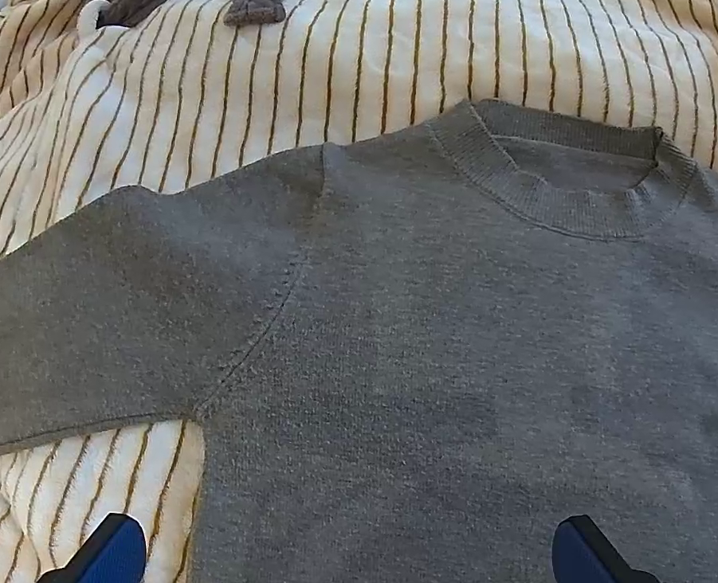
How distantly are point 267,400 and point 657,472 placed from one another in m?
0.20

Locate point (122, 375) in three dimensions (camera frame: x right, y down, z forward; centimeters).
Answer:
(-12.9, 4.2, 24.3)

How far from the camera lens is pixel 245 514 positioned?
0.685 ft

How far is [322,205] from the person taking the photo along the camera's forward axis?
0.28m

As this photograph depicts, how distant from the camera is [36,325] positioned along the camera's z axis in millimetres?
254

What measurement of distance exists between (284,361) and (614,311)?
0.18 metres

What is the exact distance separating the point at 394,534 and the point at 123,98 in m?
0.35

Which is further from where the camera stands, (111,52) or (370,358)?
(111,52)

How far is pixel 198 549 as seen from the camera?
0.20m

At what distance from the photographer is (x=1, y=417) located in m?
0.23

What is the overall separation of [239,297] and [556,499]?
0.19 m

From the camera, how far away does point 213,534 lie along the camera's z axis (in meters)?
0.20

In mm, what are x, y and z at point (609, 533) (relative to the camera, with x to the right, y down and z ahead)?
(120, 109, 189)

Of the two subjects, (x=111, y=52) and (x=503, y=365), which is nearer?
(x=503, y=365)

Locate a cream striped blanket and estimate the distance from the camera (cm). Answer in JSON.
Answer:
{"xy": [262, 71], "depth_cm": 31.7}

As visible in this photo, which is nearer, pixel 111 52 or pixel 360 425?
pixel 360 425

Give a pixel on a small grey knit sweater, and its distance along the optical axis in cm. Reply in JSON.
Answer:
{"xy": [463, 407], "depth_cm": 22.7}

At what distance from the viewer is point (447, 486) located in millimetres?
209

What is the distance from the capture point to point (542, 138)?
29.6 cm
